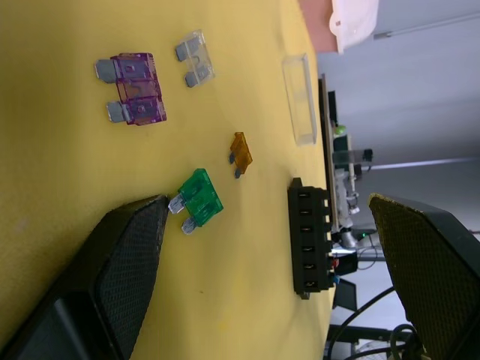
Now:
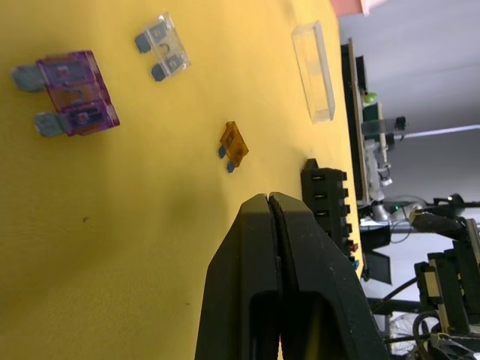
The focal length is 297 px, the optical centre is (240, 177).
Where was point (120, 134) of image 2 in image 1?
[161, 129]
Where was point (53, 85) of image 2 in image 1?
[122, 79]
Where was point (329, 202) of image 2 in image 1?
[314, 218]
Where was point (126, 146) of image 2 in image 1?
[165, 140]
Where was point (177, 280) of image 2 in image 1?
[198, 267]
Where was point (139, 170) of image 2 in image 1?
[174, 163]
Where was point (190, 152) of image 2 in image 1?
[210, 154]
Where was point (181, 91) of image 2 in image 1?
[204, 100]
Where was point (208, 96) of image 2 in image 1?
[223, 107]
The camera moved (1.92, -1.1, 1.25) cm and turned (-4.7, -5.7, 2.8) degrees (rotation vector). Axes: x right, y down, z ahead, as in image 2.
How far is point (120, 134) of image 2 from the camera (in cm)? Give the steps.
In image 1: (161, 129)
Lens distortion: small
Corrected for the turn = (161, 129) rotated by (4.7, 5.7, -2.8) degrees = (188, 108)
Parallax in x = 188 − 120 = 68 px
Pixels from centre = 188 − 240 = -52 px
Depth = (focal length × move right − pixels from centre × move ahead) / parallax = (297 × 1.92 − (-52) × 1.25) / 68 = (570.24 − (-65)) / 68 = 635.24 / 68 = 9.3 cm
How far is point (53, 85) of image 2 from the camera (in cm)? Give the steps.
In image 1: (122, 79)
Lens distortion: small
Corrected for the turn = (122, 79) rotated by (4.7, 5.7, -2.8) degrees = (147, 60)
Parallax in x = 147 − 53 = 94 px
Pixels from centre = 147 − 240 = -93 px
Depth = (focal length × move right − pixels from centre × move ahead) / parallax = (297 × 1.92 − (-93) × 1.25) / 94 = (570.24 − (-116.25)) / 94 = 686.49 / 94 = 7.3 cm
